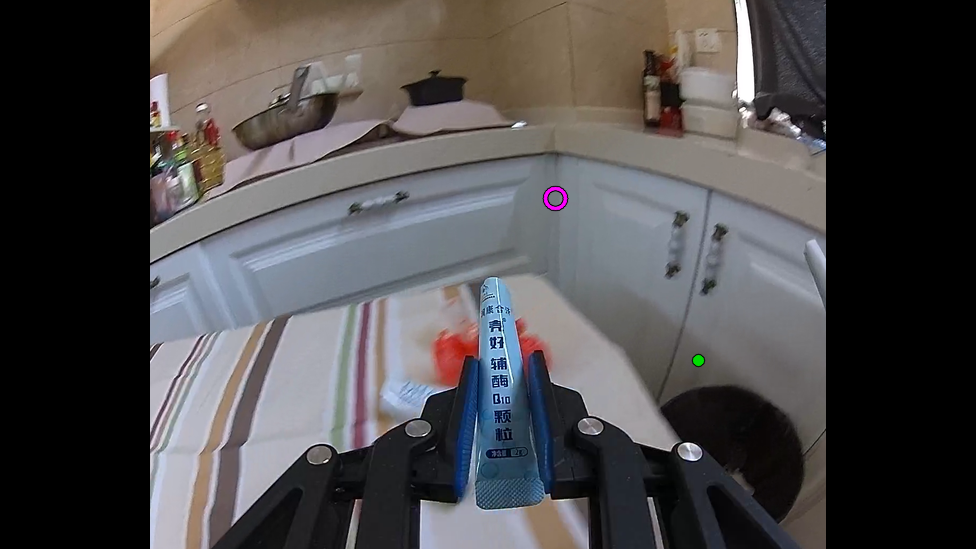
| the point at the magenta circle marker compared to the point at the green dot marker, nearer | point at the green dot marker |
